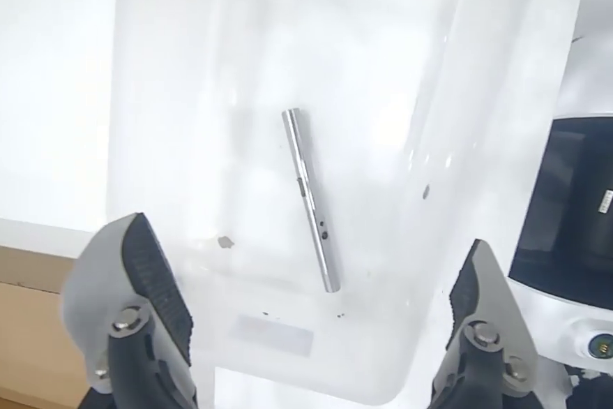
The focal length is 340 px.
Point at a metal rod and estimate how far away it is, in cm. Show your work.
Location: (308, 186)
Edge pixels: (289, 109), (334, 291)
Size in the image = √((334 - 289)² + (291 - 109)²) = 187 px
Actual size ≈ 15.4 cm
Distance from the camera = focal length × actual size / size in the image = 340 × 15.4 / 187 = 28.0 cm
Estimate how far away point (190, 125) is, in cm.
27.1
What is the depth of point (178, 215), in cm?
29.2
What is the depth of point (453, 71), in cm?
23.7
